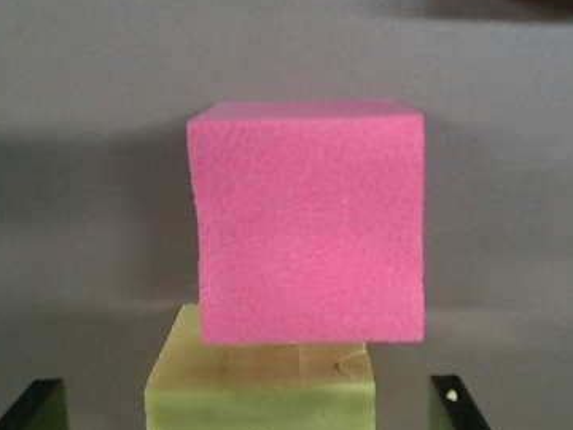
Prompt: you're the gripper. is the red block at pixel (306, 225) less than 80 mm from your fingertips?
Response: Yes

